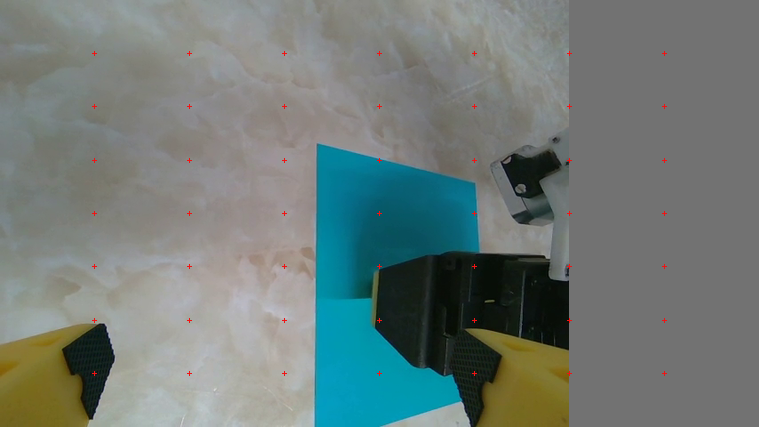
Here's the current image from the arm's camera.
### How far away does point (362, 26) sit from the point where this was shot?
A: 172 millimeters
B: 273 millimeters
B

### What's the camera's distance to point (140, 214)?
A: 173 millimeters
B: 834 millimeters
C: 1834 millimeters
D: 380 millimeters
A

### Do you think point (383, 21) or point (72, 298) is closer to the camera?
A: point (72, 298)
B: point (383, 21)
A

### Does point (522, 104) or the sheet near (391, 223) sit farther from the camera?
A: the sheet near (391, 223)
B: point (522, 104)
B

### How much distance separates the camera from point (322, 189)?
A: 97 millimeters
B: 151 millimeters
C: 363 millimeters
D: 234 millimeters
D

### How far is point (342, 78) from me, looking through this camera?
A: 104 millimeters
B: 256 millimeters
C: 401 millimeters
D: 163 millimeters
B

